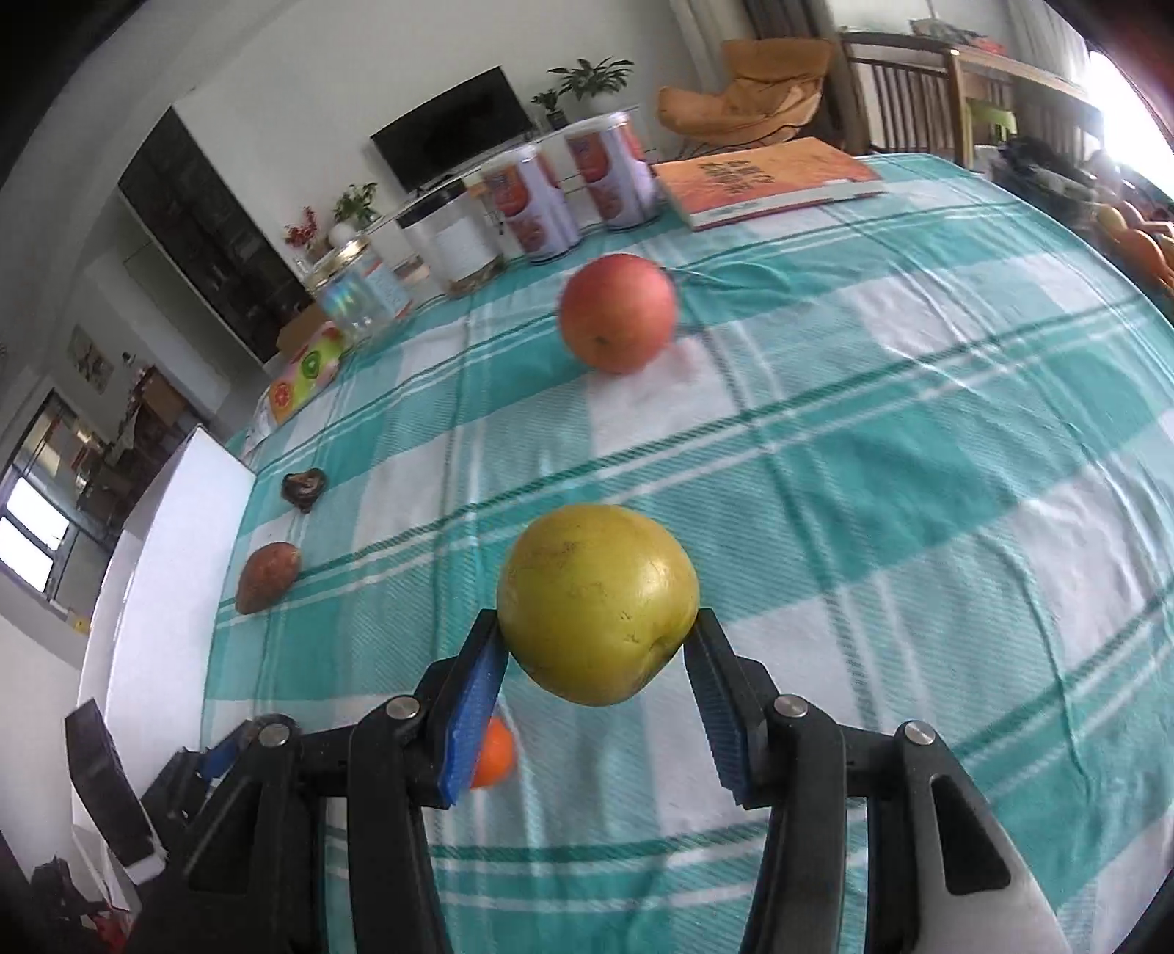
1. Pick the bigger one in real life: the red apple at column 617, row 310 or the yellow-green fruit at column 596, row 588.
red apple
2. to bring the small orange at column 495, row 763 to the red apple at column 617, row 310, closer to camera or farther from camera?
farther
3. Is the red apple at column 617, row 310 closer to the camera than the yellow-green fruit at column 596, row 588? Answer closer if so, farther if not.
farther
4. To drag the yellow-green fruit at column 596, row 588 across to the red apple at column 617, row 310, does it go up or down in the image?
up
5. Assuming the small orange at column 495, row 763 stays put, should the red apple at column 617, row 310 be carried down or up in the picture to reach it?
down
